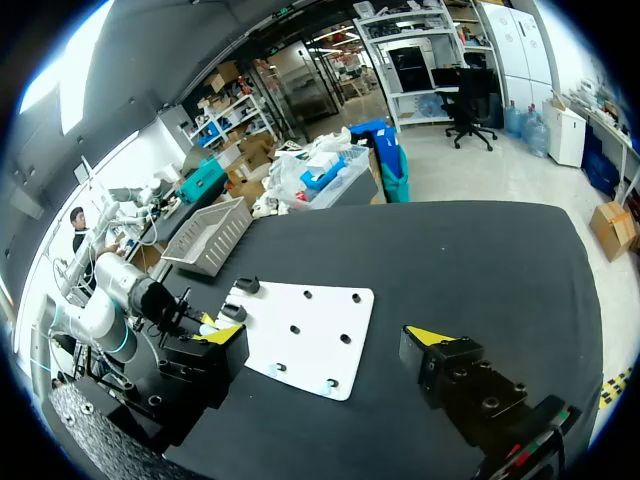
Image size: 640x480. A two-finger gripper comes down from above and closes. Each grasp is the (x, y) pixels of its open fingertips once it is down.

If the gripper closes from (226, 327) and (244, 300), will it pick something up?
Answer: Yes

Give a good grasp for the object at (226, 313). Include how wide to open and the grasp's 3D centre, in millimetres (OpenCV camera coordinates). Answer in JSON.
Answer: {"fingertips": [[232, 326], [243, 303]], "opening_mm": 49, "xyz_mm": [-159, 117, 351]}

